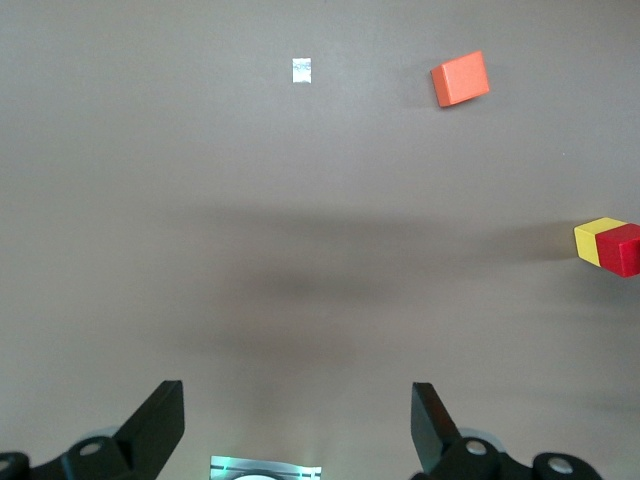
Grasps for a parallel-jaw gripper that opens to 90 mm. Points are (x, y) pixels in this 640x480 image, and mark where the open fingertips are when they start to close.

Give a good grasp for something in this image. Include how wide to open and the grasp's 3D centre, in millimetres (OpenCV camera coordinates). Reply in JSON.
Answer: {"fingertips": [[447, 45], [473, 112]], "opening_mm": 90, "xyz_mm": [176, -211, 494]}

